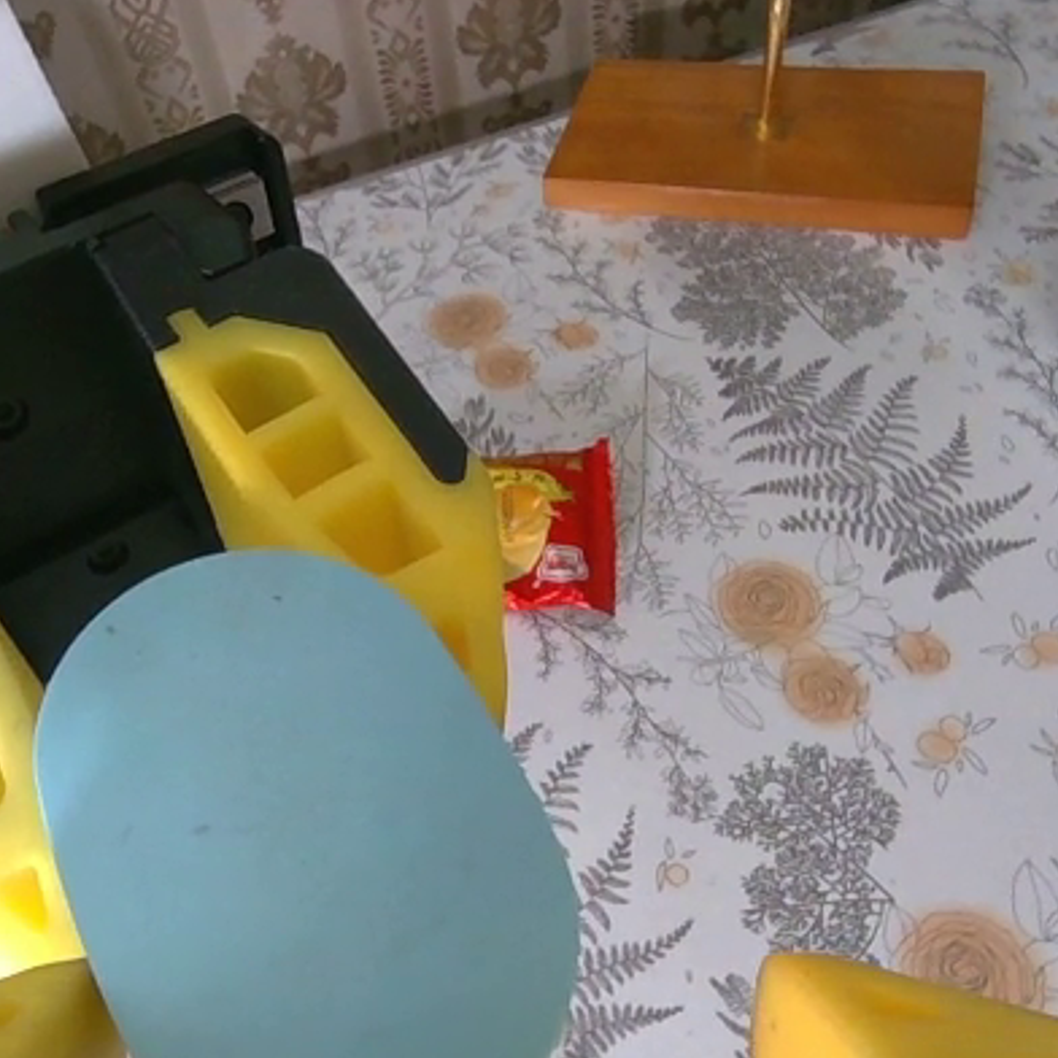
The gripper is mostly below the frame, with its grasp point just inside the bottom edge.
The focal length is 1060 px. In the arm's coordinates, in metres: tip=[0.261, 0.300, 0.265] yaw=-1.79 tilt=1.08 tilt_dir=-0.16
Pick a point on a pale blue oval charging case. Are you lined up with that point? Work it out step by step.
Pale blue oval charging case: pixel (290, 856)
Where the gripper would land if it went straight down: (442, 1010)
Gap right in the image: about -0.010 m
Gap up in the image: about 0.008 m
Image right, in the arm's axes = (cos(yaw), sin(yaw)) = (cos(-1.79), sin(-1.79)) = (-0.217, -0.976)
Image up, in the arm's axes = (-sin(yaw), cos(yaw)) = (0.976, -0.217)
Move = gap right * image right + gap up * image up = -0.010 * (-0.217, -0.976) + 0.008 * (0.976, -0.217) = (0.010, 0.008) m
Target = tip + move = (0.261, 0.300) + (0.010, 0.008) = (0.271, 0.308) m
Length of the move = sqrt(0.010^2 + 0.008^2) = 0.013 m
Lined up (within 0.02 m)? 0.013 < 0.02, so yes
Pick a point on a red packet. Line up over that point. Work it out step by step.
Red packet: pixel (549, 527)
Where the gripper would land if it went straight down: (442, 1010)
Gap right in the image: about 0.022 m
Gap up in the image: about 0.250 m
Image right, in the arm's axes = (cos(yaw), sin(yaw)) = (cos(-1.79), sin(-1.79)) = (-0.217, -0.976)
Image up, in the arm's axes = (-sin(yaw), cos(yaw)) = (0.976, -0.217)
Move = gap right * image right + gap up * image up = 0.022 * (-0.217, -0.976) + 0.250 * (0.976, -0.217) = (0.239, -0.076) m
Target = tip + move = (0.261, 0.300) + (0.239, -0.076) = (0.500, 0.224) m
Length of the move = sqrt(0.239^2 + (-0.076)^2) = 0.251 m
Lined up before the move (within 0.02 m)? 0.251 >= 0.02, so no
